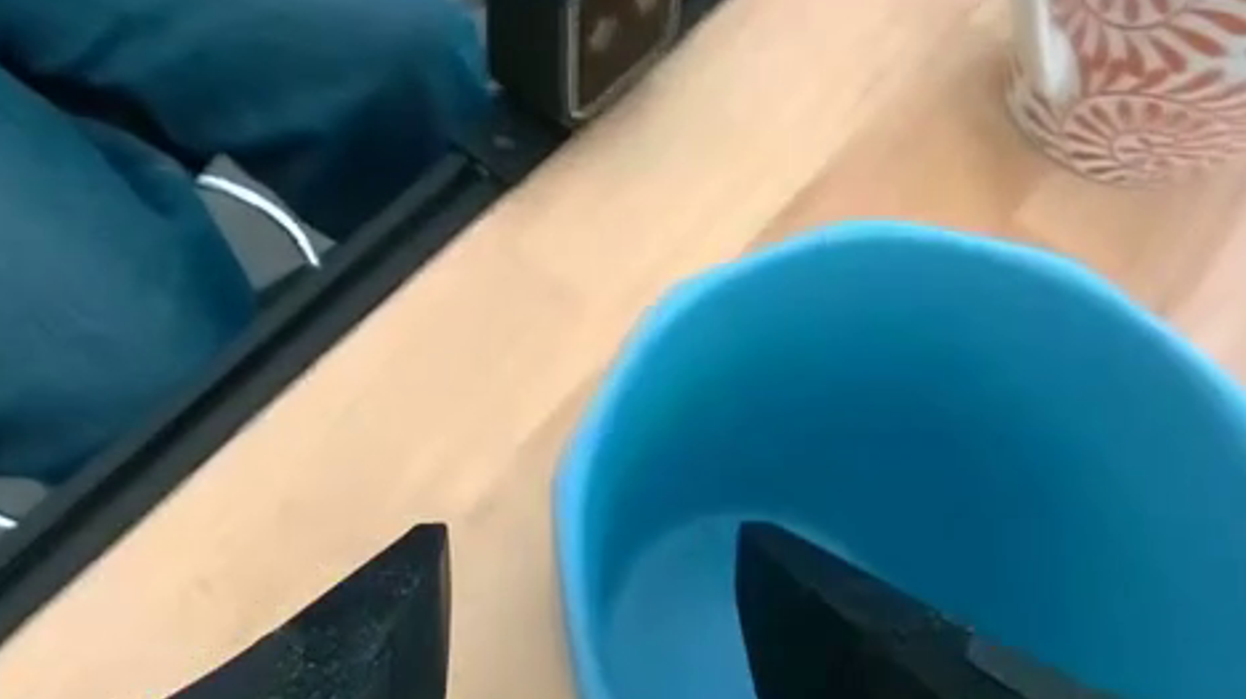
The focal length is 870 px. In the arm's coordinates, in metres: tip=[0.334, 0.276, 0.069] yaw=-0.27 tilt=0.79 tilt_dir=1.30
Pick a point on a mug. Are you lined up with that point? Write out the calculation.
Mug: pixel (1157, 43)
Spot straight below the gripper: (570, 647)
Offset right in the image ≈ 0.136 m
Offset up in the image ≈ 0.130 m
Image right, in the arm's axes = (cos(yaw), sin(yaw)) = (cos(-0.27), sin(-0.27)) = (0.964, -0.267)
Image up, in the arm's axes = (-sin(yaw), cos(yaw)) = (0.267, 0.964)
Move = offset right × image right + offset up × image up = 0.136 × (0.964, -0.267) + 0.130 × (0.267, 0.964) = (0.166, 0.089) m
Target = tip + move = (0.334, 0.276) + (0.166, 0.089) = (0.500, 0.365) m
Length of the move = √(0.166² + 0.089²) = 0.188 m
Lined up (within 0.02 m)? 0.188 ≥ 0.02, so no
